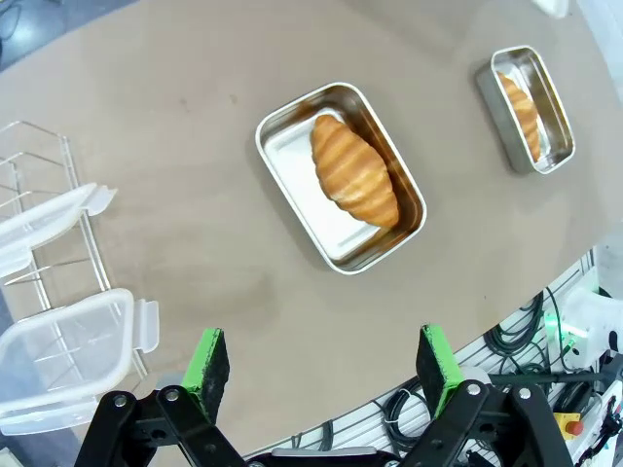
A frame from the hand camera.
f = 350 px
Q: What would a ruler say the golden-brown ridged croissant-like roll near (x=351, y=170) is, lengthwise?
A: Looks like 127 millimetres.
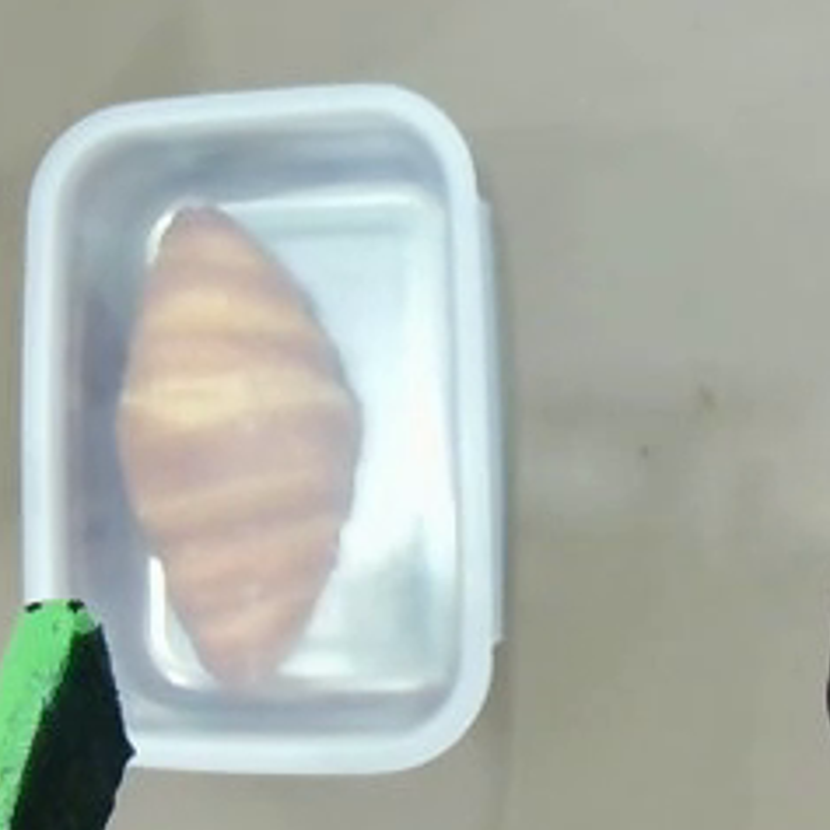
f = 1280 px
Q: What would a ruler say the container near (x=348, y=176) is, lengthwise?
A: Looks like 195 millimetres.
